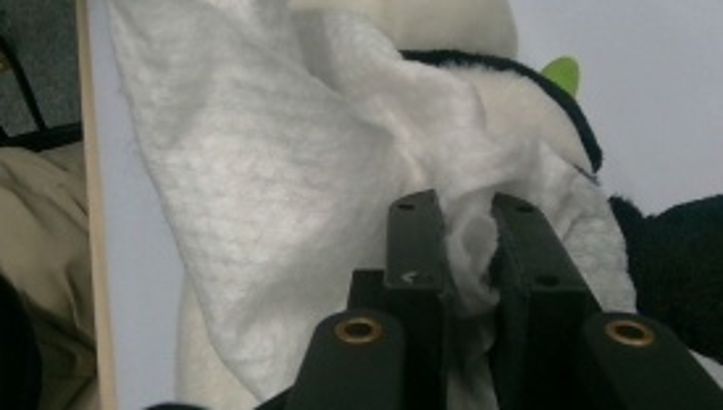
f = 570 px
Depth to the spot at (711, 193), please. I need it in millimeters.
Approximately 257 mm.
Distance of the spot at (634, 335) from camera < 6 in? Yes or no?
Yes.
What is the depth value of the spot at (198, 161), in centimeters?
10.6 cm.
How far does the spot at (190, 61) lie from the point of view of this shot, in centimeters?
Somewhere near 10.2 cm.
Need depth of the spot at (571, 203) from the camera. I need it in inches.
It's 4.6 in away.
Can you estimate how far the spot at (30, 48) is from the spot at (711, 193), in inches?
They're about 51.7 in apart.
